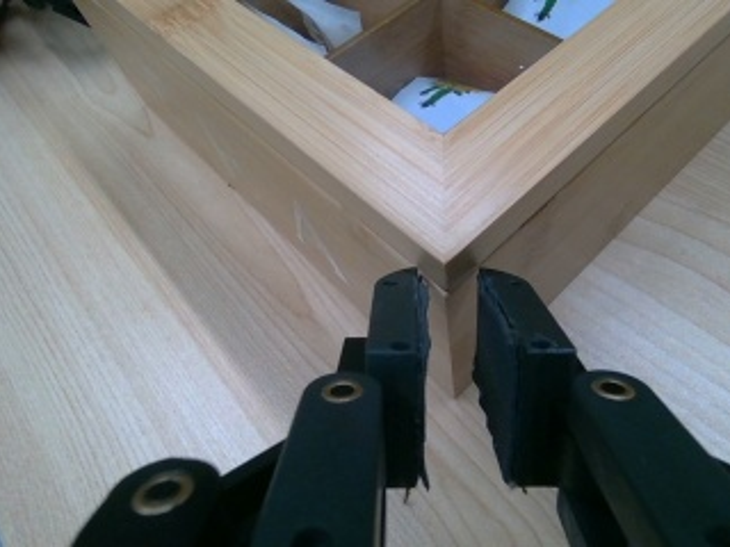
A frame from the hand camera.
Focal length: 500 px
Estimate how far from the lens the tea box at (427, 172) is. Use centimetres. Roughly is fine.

11

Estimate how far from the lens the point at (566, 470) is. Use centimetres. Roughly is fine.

7

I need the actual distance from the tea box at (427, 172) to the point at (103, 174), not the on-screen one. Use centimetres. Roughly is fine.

20

